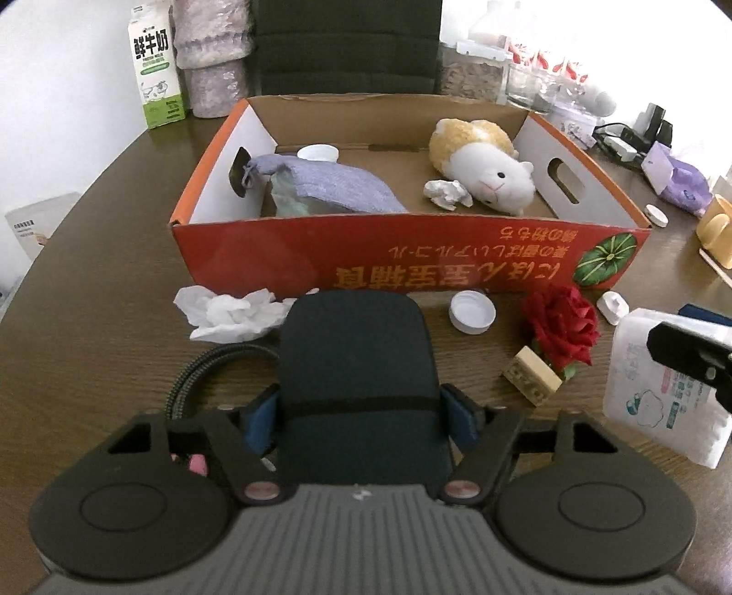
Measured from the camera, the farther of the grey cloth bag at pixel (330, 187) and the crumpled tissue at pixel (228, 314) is the grey cloth bag.
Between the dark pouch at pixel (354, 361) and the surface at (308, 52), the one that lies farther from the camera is the surface at (308, 52).
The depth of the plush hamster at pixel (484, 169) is 26.3 centimeters.
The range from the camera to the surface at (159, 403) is 17.2 centimeters.
